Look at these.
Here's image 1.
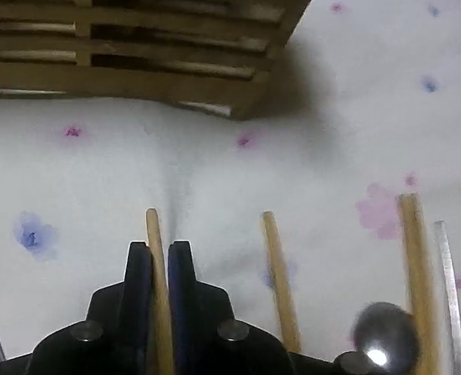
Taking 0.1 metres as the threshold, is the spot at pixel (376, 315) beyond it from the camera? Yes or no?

Yes

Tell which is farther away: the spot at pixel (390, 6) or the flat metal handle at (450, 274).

The spot at pixel (390, 6)

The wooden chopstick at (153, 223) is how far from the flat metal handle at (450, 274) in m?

0.169 metres

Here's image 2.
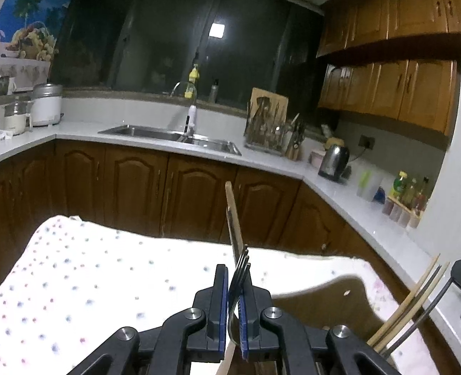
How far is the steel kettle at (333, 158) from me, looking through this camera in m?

1.248 metres

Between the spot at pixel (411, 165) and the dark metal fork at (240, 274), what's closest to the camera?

The dark metal fork at (240, 274)

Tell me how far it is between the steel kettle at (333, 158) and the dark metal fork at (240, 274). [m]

1.319 metres

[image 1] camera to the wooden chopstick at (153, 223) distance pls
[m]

0.162 metres

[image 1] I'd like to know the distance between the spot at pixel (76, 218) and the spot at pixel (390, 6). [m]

0.289 metres

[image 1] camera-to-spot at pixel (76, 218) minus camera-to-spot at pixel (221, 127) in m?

-0.036 metres

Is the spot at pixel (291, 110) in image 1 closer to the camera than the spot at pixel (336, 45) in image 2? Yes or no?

Yes

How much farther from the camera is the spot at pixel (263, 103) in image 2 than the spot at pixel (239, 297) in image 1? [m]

1.216 metres

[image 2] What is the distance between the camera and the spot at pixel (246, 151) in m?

1.360 metres

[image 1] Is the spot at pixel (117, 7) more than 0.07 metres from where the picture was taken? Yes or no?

Yes

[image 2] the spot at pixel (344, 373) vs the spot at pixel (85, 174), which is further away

The spot at pixel (85, 174)

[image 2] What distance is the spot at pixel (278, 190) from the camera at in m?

1.072 metres

